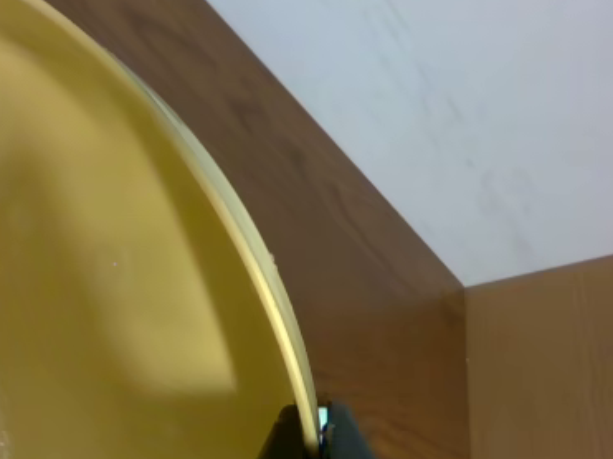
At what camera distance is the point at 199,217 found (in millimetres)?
95

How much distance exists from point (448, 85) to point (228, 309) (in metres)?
0.590

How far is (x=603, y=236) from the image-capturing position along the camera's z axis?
0.795 meters

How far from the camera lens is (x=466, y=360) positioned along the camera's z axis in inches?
33.47

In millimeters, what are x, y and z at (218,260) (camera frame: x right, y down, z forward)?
(-16, 6, 96)

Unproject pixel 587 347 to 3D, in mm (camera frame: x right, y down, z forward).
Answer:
(401, 169, 760)

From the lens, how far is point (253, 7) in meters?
0.583

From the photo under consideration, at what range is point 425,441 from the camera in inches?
26.28

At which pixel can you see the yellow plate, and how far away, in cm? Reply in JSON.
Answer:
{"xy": [27, 288], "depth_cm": 11.3}

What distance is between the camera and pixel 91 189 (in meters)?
0.102

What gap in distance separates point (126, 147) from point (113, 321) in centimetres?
3.6

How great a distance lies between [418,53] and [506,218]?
1.027ft

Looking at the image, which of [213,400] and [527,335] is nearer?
[213,400]

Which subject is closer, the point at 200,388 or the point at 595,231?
the point at 200,388

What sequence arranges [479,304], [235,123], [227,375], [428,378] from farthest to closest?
[479,304], [428,378], [235,123], [227,375]

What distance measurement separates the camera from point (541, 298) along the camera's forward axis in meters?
0.845

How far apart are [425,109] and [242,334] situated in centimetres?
60.8

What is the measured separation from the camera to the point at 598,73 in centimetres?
59.4
